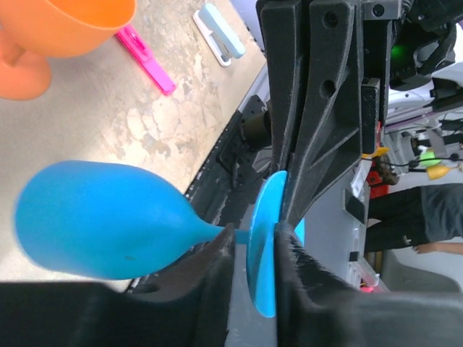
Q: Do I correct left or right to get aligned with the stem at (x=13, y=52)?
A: Left.
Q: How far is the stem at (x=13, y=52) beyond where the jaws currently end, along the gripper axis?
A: 22.1 centimeters.
